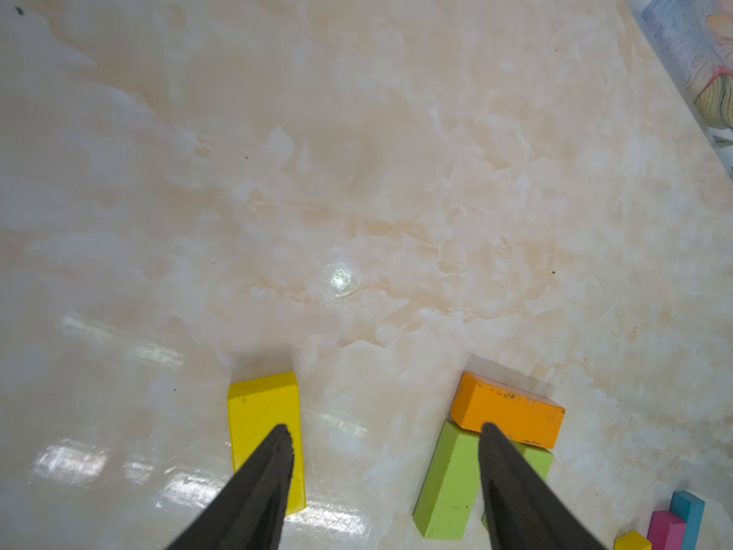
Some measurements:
pixel [360, 125] range from camera:
0.158 meters
d(pixel [479, 321], pixel [685, 433]):
0.300 meters
pixel [648, 447] depth (from camera):
0.275 meters
how much farther pixel [668, 114] is than pixel [500, 472]:
0.161 meters
pixel [685, 433] camera distance:
0.296 meters
pixel [479, 321] depth (from camera):
0.195 meters
